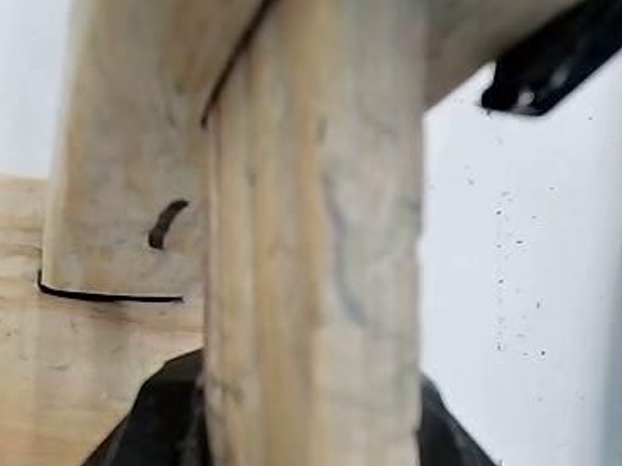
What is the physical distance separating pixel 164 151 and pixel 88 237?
1.50 inches

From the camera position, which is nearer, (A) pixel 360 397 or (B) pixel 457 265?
(A) pixel 360 397

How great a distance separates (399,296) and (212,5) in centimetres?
3.3

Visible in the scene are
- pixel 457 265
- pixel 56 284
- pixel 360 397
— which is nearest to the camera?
pixel 360 397

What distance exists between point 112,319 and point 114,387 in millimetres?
20

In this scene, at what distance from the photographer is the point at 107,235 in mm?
98

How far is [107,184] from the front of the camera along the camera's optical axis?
8.1cm

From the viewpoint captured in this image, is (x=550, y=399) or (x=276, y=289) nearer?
(x=276, y=289)

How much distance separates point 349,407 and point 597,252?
225mm

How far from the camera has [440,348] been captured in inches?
7.83

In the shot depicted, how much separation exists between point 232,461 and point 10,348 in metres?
0.11

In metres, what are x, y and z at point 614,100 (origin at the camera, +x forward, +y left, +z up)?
(0.253, -0.137, 0.058)

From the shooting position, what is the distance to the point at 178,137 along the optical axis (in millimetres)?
69

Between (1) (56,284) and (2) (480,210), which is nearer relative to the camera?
(1) (56,284)

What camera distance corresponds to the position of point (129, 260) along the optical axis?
0.11m

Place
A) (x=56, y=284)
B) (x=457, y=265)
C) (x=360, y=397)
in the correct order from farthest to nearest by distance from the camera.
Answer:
(x=457, y=265) → (x=56, y=284) → (x=360, y=397)

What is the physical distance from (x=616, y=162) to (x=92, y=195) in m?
0.24

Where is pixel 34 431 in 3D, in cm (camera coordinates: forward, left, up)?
(13.5, 7.9, -5.6)

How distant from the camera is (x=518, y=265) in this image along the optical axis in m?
0.22

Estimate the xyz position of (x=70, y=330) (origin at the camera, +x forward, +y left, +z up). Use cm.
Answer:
(14.3, 7.1, -2.8)

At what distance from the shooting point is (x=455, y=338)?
20.3 centimetres

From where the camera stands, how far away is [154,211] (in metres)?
0.09

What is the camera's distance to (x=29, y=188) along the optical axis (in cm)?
14.7
